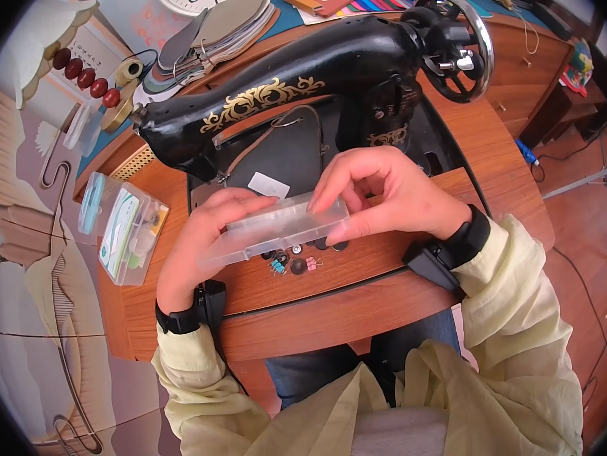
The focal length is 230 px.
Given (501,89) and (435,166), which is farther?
(501,89)

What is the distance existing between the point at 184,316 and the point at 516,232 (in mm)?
373

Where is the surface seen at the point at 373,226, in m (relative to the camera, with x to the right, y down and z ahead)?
(0.054, -0.001, 0.172)

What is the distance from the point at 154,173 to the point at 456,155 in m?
0.567

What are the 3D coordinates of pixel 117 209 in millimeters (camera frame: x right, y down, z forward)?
(-339, -34, 322)

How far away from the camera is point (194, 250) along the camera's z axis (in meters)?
0.219

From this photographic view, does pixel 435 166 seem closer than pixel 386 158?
No

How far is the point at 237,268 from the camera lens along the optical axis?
12.39 inches

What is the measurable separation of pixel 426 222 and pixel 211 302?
25.1 centimetres

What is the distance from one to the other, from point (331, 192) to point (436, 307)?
0.194 m

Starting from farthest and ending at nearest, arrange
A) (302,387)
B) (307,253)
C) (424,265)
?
(302,387)
(307,253)
(424,265)

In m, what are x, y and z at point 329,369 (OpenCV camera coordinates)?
(0.051, 0.287, 0.408)

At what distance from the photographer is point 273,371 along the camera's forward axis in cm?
43.4

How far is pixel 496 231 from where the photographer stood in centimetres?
16.2

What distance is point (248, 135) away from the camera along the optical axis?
38.4 cm

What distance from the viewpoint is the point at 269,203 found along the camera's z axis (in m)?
0.258

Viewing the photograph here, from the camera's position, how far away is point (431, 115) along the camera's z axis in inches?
11.70

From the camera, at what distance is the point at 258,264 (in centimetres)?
31.0

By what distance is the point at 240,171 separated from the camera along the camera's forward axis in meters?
0.326

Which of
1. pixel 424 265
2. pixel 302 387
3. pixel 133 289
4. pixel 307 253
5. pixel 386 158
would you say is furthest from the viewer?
pixel 302 387

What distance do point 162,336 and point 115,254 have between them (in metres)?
0.193

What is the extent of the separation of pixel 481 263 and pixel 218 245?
26.0cm
